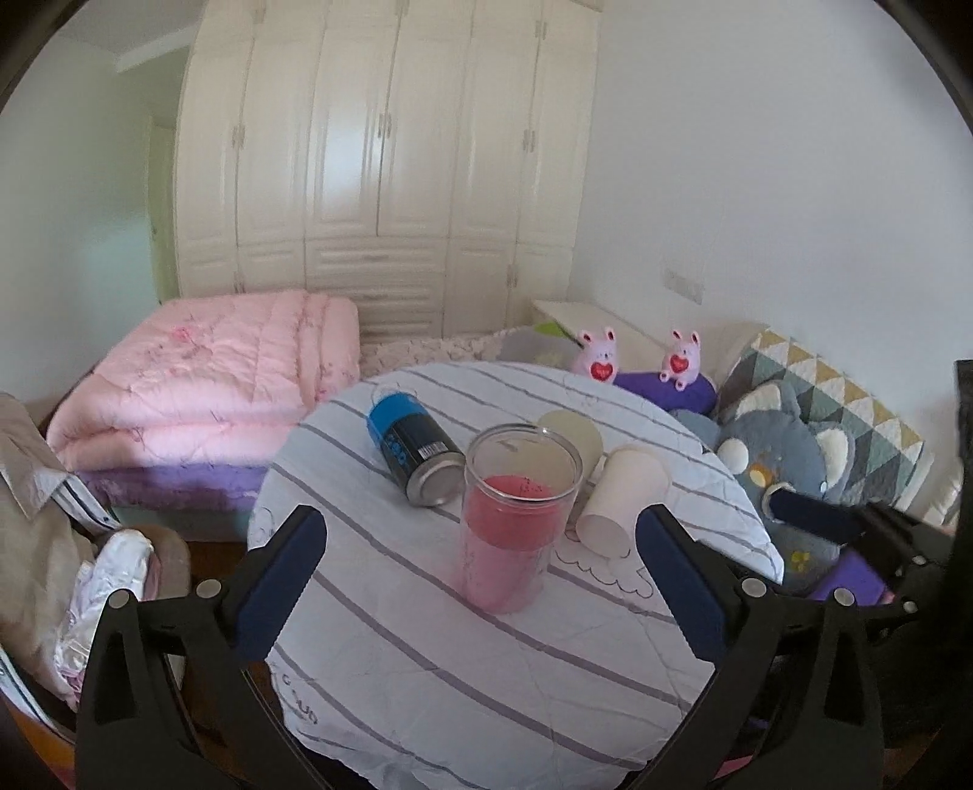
**Question:** For my lab report, what is the width of the blue-and-black can in cm?
**Answer:** 5.9 cm

**Question:** Which sits further from the lens, the blue-and-black can or the pink quilt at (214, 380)?
**Answer:** the pink quilt

**Question:** Give me the depth of the white paper cup at (637, 481). Answer in cm.
**Answer:** 30.3 cm

**Question:** How far would I have to move to get from the pink quilt at (214, 380) to the cream panelled wardrobe at (390, 155) in a straight line in cm?
**Answer:** 149.9 cm

